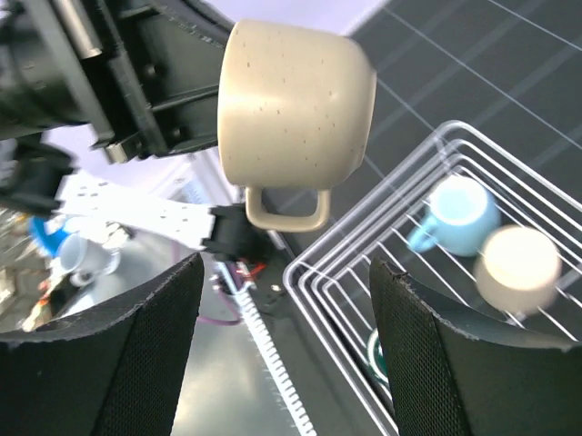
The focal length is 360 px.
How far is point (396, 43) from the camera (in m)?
0.65
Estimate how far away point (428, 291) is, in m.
0.10
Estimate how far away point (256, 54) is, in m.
0.12
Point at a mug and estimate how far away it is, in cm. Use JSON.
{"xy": [291, 100], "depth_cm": 11.8}
